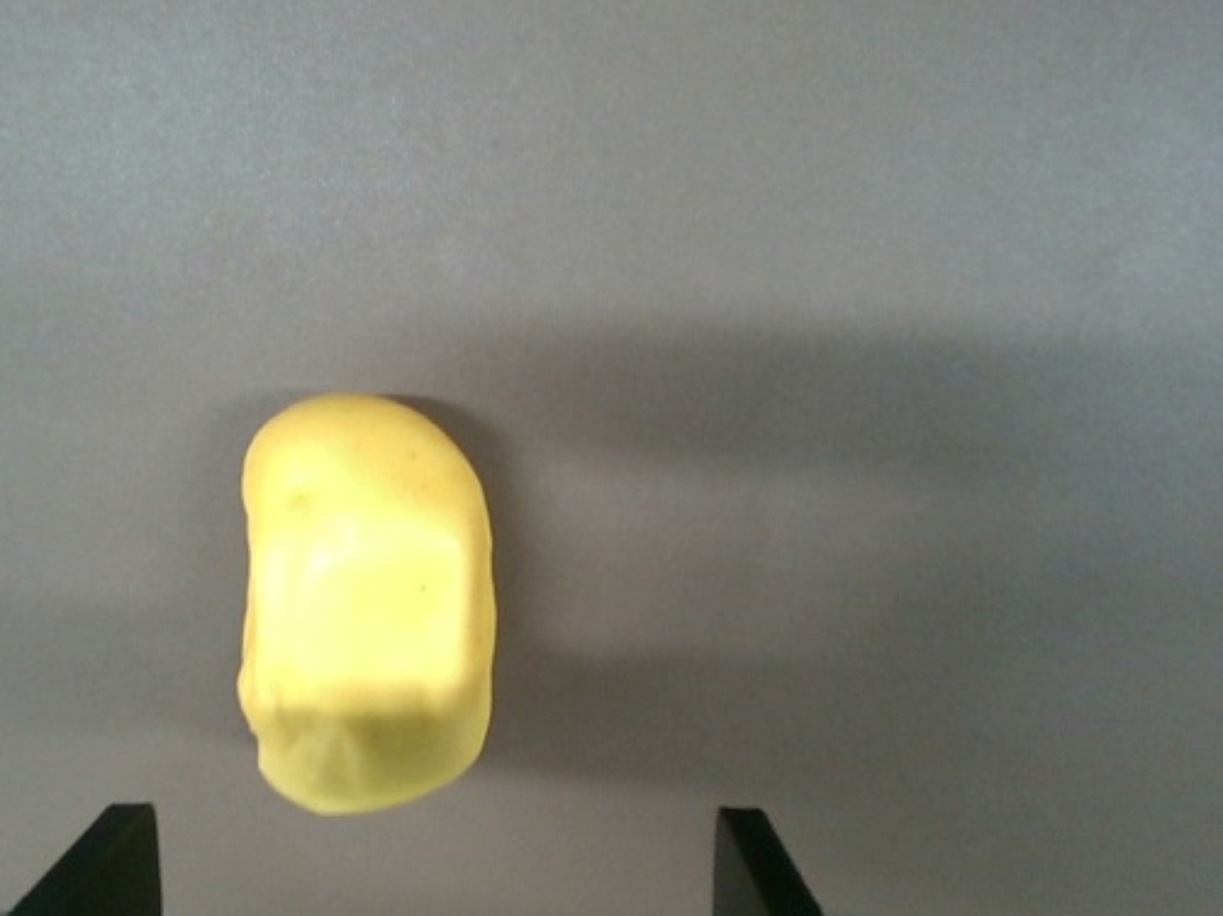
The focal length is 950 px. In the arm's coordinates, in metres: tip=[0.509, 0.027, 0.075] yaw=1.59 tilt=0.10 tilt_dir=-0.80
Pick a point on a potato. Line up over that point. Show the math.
Potato: pixel (371, 602)
Where the gripper would land: (461, 778)
Offset right in the image: about -0.015 m
Offset up in the image: about 0.040 m
Image right, in the arm's axes = (cos(yaw), sin(yaw)) = (cos(1.59), sin(1.59)) = (-0.019, 1.000)
Image up, in the arm's axes = (-sin(yaw), cos(yaw)) = (-1.000, -0.019)
Move = offset right * image right + offset up * image up = -0.015 * (-0.019, 1.000) + 0.040 * (-1.000, -0.019) = (-0.040, -0.016) m
Target = tip + move = (0.509, 0.027) + (-0.040, -0.016) = (0.469, 0.011) m
Distance to move = sqrt((-0.040)^2 + (-0.016)^2) = 0.043 m
Already lined up (within 0.02 m)? 0.043 >= 0.02, so no
